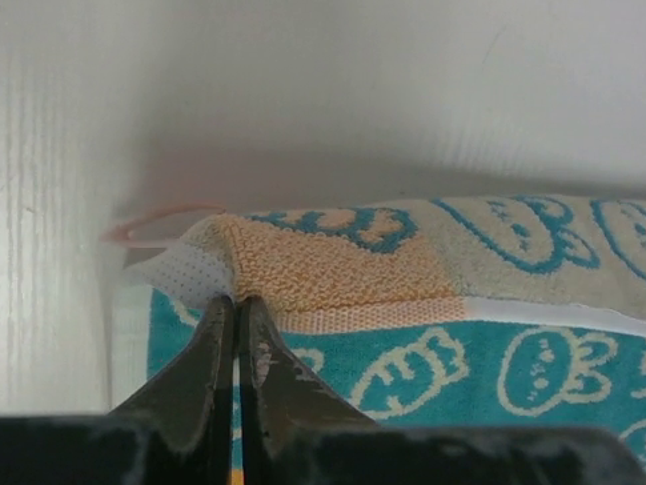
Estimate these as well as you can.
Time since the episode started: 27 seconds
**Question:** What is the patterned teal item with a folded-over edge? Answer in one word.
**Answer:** Towel

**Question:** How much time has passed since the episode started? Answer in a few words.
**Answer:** 27 seconds

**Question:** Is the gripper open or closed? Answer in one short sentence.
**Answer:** The gripper is closed.

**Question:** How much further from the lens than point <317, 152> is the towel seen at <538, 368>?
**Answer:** about 0.057 m

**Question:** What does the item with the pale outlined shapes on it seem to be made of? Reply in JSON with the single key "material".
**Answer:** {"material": "terry cloth"}

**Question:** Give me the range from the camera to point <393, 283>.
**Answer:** about 0.170 m

